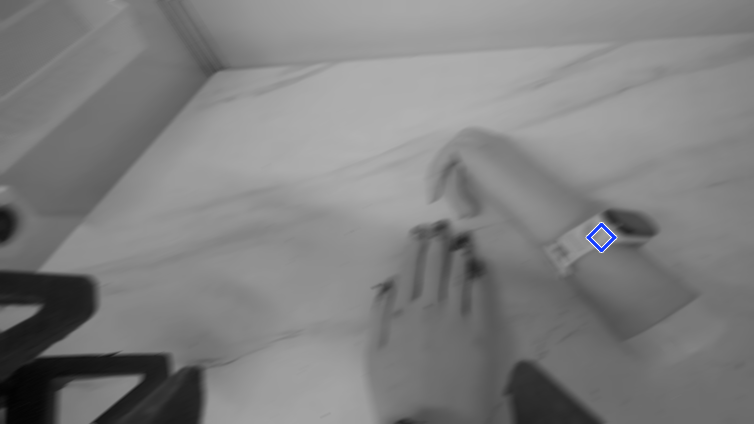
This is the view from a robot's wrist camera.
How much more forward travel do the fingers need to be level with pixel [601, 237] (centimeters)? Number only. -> 9.7
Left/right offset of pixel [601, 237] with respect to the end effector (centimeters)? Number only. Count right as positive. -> 14.1
